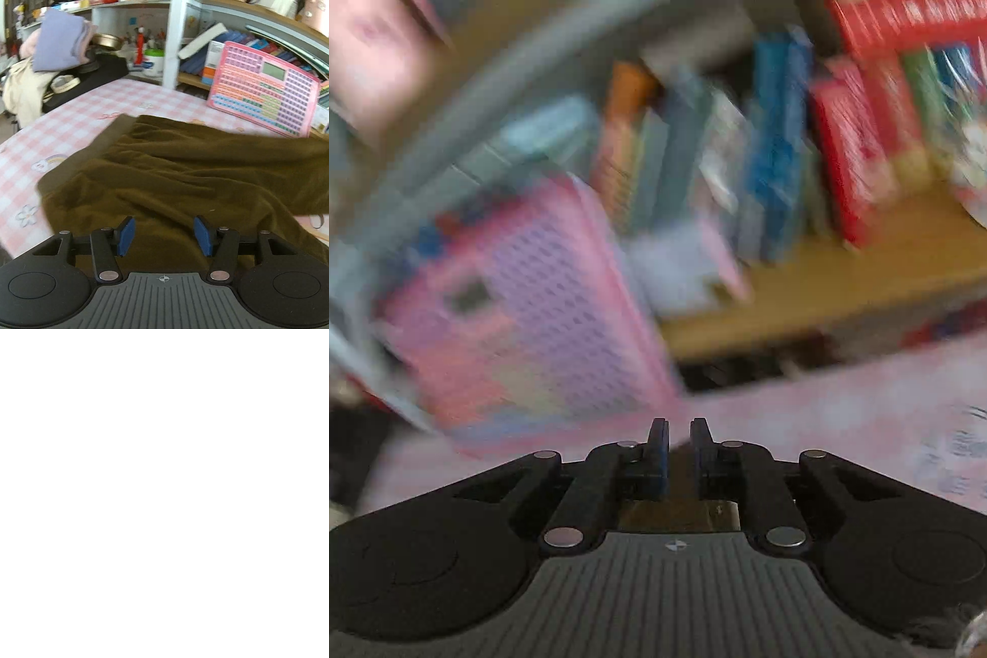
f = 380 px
<question>please estimate depth for the spot at [579, 423]
I need it in centimetres. No need to be exact.</question>
<answer>~35 cm</answer>
<question>How far into the scene is the spot at [471, 360], counting from the camera in centimetres? No need to be exact.</question>
<answer>~37 cm</answer>
<question>distance from camera to the bookshelf seen at [787, 152] in centimetres? No need to be exact.</question>
<answer>~25 cm</answer>
<question>Relative to the camera, is the pink toy keyboard board seen at [525, 324] nearer than the spot at [913, 484]? Answer yes or no.</question>
<answer>no</answer>
<question>Could you check which is nearer to the camera, the spot at [957, 317] or the spot at [432, 441]?</question>
<answer>the spot at [957, 317]</answer>
<question>What's the distance between the bookshelf seen at [787, 152] and the pink toy keyboard board seen at [525, 324] in centimetres? No need to be exact.</question>
<answer>~27 cm</answer>
